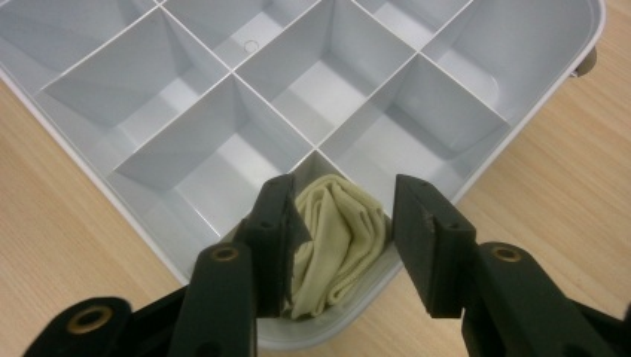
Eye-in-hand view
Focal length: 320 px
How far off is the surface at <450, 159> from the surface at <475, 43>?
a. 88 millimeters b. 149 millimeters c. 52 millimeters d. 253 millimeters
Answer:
a
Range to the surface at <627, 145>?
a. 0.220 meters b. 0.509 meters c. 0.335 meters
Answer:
a
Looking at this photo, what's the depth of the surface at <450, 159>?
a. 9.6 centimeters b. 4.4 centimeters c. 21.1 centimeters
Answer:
c
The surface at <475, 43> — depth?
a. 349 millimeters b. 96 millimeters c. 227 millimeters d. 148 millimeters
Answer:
c
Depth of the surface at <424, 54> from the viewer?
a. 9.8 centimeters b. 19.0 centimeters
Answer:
b
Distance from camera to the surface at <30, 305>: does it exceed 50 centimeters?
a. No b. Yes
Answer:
a
